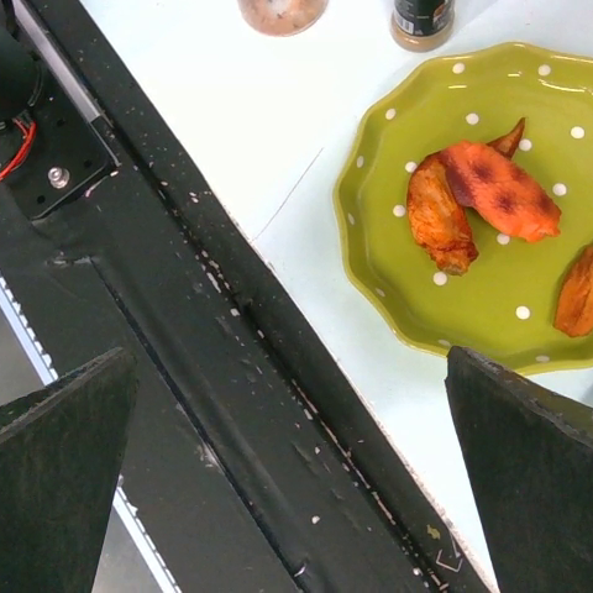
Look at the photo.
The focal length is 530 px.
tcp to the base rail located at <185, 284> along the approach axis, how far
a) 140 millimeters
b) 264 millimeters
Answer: a)
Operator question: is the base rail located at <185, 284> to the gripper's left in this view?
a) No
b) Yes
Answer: b)
